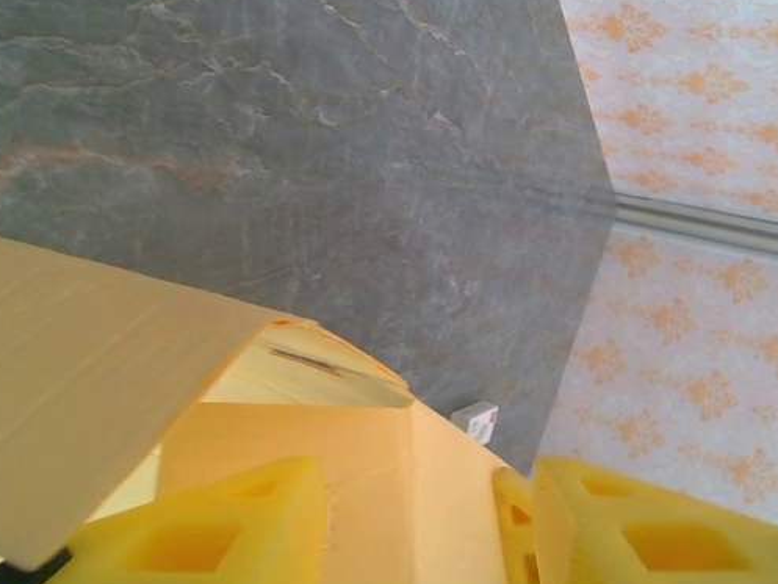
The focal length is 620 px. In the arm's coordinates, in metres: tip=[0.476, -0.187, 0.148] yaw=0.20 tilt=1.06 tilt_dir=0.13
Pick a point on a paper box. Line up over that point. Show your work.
Paper box: at (365, 490)
Where the gripper would land: (261, 410)
Offset right in the image ≈ 0.003 m
Offset up in the image ≈ -0.013 m
Image right, in the arm's axes = (cos(yaw), sin(yaw)) = (cos(0.20), sin(0.20)) = (0.980, 0.199)
Image up, in the arm's axes = (-sin(yaw), cos(yaw)) = (-0.199, 0.980)
Move = offset right × image right + offset up × image up = 0.003 × (0.980, 0.199) + (-0.013) × (-0.199, 0.980) = (0.006, -0.012) m
Goal = tip + move = (0.476, -0.187) + (0.006, -0.012) = (0.482, -0.199) m
Distance to move = √(0.006² + (-0.012)²) = 0.013 m
Lined up before the move (within 0.02 m)? 0.013 < 0.02, so yes
